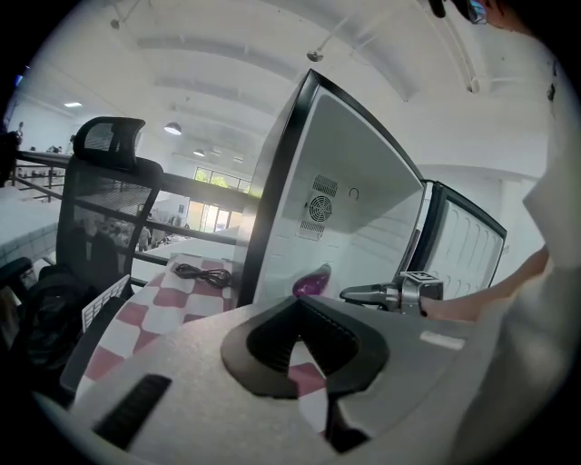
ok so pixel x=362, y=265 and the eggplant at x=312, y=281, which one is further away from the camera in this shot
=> pixel x=362, y=265
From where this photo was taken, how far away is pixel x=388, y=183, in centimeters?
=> 35.9 cm
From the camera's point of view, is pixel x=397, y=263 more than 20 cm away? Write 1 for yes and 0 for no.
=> 1
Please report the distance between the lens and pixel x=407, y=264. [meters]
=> 0.319 m
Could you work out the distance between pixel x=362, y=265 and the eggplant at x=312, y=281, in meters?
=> 0.302 m
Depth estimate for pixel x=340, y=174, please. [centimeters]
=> 41.0 cm
